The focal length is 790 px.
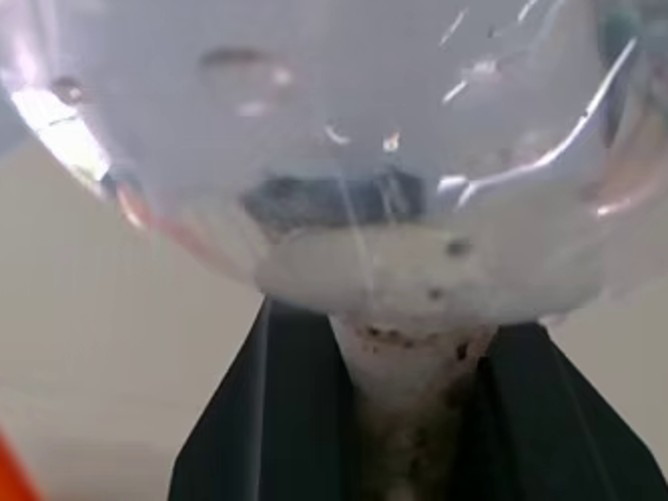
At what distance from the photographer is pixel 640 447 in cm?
6.9

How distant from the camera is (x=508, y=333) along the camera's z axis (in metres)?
0.074

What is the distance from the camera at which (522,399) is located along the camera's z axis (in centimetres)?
6.8

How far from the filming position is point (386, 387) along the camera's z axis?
6.9 cm

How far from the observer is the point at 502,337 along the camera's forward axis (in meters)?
0.073

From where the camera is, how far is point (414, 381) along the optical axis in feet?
0.224

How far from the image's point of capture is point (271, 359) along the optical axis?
7.1 cm

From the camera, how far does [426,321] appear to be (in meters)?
0.063

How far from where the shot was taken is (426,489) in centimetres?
7.6
